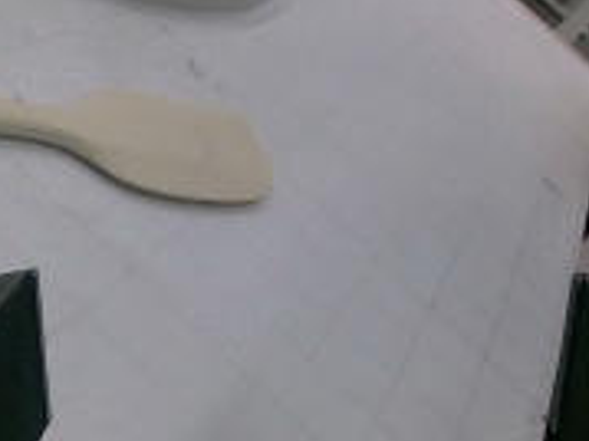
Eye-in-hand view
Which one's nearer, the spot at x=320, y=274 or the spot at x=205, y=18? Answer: spot at x=320, y=274
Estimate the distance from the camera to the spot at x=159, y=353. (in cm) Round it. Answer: 16
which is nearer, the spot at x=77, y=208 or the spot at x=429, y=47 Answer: spot at x=77, y=208
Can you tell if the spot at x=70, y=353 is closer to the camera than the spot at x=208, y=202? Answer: Yes
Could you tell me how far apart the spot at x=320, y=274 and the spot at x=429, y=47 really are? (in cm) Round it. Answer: 22
